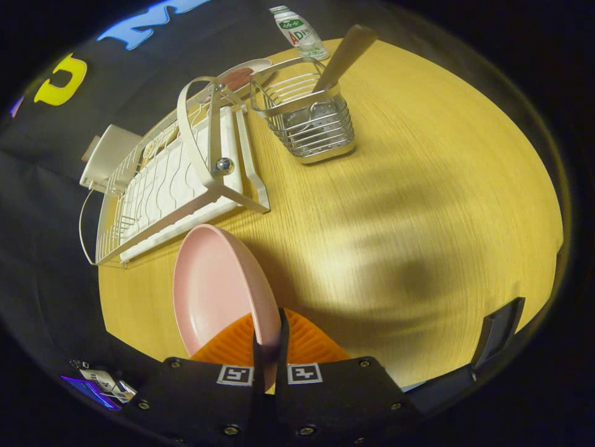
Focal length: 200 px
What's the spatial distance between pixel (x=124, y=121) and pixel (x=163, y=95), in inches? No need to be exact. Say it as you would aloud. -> Eight inches
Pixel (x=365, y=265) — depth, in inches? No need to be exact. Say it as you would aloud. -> Six inches
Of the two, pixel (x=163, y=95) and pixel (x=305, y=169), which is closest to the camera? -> Pixel (x=305, y=169)
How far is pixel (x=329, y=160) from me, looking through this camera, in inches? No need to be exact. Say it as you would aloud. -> Eight inches
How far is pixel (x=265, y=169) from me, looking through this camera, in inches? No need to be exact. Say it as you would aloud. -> Ten inches
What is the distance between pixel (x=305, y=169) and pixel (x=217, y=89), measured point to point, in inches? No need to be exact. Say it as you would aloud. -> Eight inches
